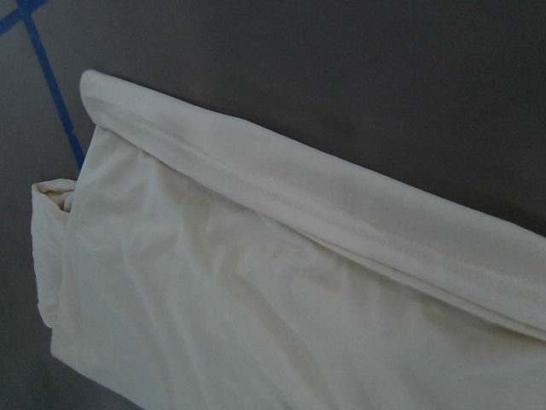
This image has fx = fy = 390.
**Give me the range from the camera to the point at (153, 216). Answer in cm.**
Around 29.8 cm

**Depth of the point at (468, 220) from the viewer (cm)?**
Around 21.3 cm

**Would the point at (334, 192) be more than 55 cm from the camera in this shot?**
No

**Is the camera more than 30 cm away from the point at (305, 72)?**
No

**Camera-to-point at (217, 187) range (cm)?**
Around 26.5 cm

**How far from the point at (305, 72) is the point at (334, 192) (cm)?**
Around 7.7 cm

